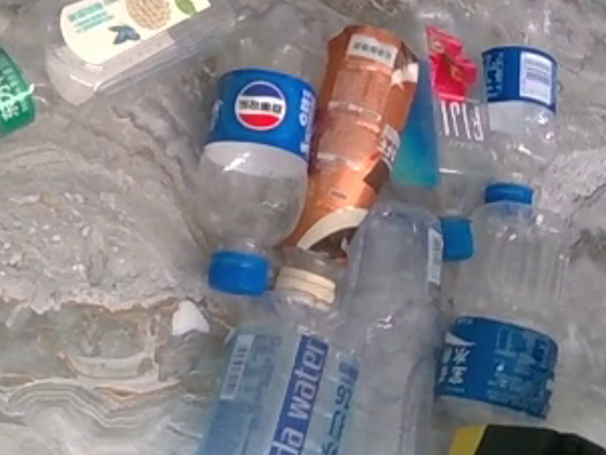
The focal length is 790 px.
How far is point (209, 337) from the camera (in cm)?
41.7
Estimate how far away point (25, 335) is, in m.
0.371
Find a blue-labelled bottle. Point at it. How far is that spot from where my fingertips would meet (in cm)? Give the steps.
Where the fingertips would meet: pixel (251, 407), depth ≈ 9.3 cm
Blue-labelled bottle: pixel (251, 181), depth ≈ 40.0 cm
Forward = object depth - fingertip depth = 40.0 - 9.3 = 30.7 cm
Right of the fingertips ≈ 0.4 cm
Down from the fingertips ≈ 0.0 cm
Distance = √(forward² + right² + down²) = √(30.7² + 0.4² + 0.0²) = 30.7 cm
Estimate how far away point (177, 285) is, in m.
0.417
